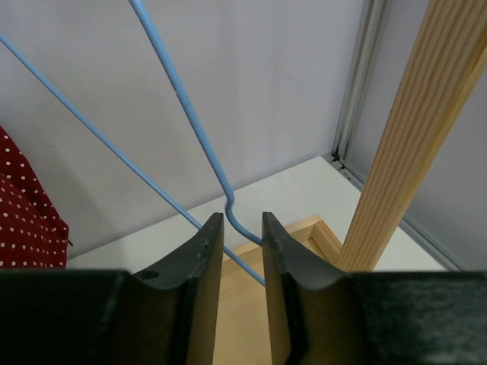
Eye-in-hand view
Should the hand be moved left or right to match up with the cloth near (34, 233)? Left, no doubt.
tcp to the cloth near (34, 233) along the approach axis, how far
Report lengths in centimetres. Still 5.0 centimetres.
